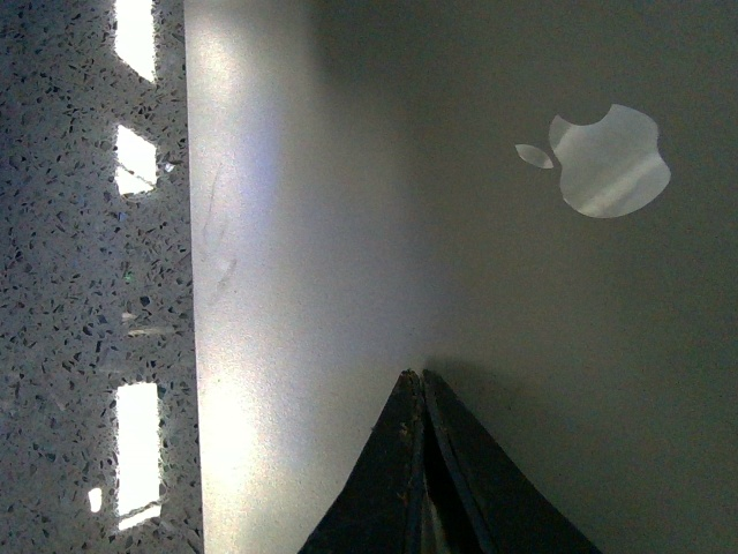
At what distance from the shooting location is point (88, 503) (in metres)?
0.122

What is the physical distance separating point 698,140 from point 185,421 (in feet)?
0.485

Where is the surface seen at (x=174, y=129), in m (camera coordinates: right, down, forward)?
(-0.059, -0.047, 0.139)

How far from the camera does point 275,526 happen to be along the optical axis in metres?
0.105

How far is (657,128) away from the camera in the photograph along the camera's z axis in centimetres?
11.3

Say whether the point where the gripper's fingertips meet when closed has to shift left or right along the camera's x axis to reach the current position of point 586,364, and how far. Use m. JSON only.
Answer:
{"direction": "right", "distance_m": 0.040}

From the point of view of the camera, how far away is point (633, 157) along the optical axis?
112 millimetres

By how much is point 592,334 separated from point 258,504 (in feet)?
0.284

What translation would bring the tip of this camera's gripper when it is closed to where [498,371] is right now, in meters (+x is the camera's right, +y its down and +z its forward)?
(0.021, -0.003, 0.003)

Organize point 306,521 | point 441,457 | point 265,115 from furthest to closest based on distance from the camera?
point 265,115, point 306,521, point 441,457

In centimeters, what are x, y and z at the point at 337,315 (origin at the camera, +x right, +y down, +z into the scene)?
(-0.8, 0.8, 11.1)

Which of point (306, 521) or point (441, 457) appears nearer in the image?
point (441, 457)

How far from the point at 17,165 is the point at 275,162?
8.7 cm

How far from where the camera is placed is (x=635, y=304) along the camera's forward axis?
10.4 centimetres

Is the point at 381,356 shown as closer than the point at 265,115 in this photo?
Yes

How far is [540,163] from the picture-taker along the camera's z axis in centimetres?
11.3

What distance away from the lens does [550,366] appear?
0.103 metres

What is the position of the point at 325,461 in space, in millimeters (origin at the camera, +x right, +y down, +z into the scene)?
(-10, 41, 105)

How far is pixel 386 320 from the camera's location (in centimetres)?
10.9

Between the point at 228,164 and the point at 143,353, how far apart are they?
0.058 m

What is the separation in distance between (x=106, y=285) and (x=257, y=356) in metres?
0.055

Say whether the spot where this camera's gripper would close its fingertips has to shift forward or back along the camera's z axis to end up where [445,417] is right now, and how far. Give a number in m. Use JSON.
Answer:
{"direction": "back", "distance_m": 0.019}

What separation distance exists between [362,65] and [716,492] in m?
0.130

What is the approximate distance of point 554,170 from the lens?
11.3 centimetres

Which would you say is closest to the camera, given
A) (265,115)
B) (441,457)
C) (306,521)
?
(441,457)

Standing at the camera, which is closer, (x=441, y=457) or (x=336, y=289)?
(x=441, y=457)

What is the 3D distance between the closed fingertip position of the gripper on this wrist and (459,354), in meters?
0.015
